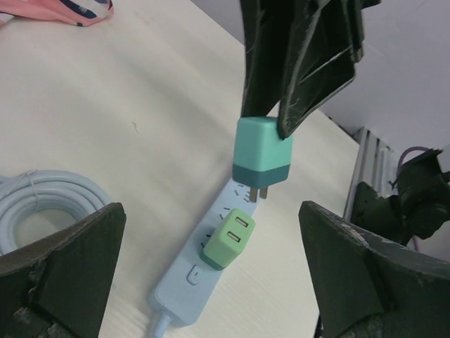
**Tell me the name of whichever is farther from the gripper's fingertips, the green plug @ (x=224, y=248) or the light-blue power strip.**
the light-blue power strip

**The light-blue power strip is the target. Which way does the teal plug @ (x=261, y=151) have to move in the image to reach it, right or left?**
left

**The light-blue power strip is the goal: which vertical direction on screen gets the teal plug @ (x=261, y=151) there?**
down

